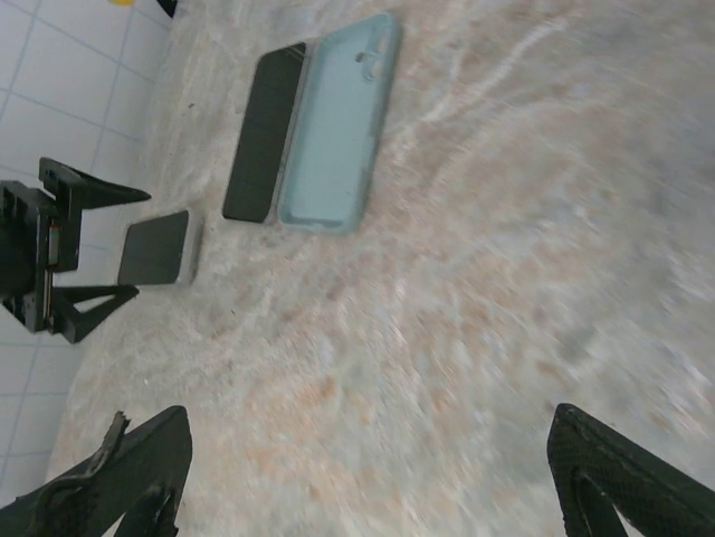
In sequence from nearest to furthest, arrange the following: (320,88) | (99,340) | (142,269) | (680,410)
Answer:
(680,410) < (320,88) < (142,269) < (99,340)

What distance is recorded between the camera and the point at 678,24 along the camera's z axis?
0.611ft

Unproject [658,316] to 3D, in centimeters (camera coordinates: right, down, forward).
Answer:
(11.8, 1.9, 17.2)

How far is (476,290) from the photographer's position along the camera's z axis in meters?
0.22

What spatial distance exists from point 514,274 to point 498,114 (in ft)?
0.29

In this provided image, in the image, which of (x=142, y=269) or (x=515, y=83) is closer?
(x=515, y=83)

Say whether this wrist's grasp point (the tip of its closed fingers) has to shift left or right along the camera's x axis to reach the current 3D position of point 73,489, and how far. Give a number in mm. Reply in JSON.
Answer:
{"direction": "left", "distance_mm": 43}

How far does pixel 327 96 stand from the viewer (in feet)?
1.06

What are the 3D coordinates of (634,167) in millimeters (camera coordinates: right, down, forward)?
(117, -44, 187)

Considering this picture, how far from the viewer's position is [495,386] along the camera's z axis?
207 mm

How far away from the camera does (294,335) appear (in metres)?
0.30

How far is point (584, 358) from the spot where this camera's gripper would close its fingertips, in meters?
0.13

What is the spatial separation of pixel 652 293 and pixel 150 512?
18.6cm

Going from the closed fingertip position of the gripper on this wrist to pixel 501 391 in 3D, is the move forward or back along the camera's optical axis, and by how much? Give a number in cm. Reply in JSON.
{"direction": "forward", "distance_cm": 11.0}

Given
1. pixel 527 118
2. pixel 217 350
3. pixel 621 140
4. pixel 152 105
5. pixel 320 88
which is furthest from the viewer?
pixel 152 105

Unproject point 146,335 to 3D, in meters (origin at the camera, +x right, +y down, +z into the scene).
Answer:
(-0.213, 0.065, 0.432)

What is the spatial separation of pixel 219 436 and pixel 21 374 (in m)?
0.38

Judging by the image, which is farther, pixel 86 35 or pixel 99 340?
pixel 86 35

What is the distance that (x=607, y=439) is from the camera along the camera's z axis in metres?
0.07

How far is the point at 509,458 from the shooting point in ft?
0.65

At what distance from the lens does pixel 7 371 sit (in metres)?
0.53

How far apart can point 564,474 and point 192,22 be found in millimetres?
582

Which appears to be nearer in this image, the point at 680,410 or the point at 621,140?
the point at 680,410

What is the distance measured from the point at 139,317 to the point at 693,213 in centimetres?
46.2

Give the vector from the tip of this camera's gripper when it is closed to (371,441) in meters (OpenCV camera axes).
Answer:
(0.003, 0.062, 0.150)

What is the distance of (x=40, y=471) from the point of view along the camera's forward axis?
1.893ft

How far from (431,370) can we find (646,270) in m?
0.11
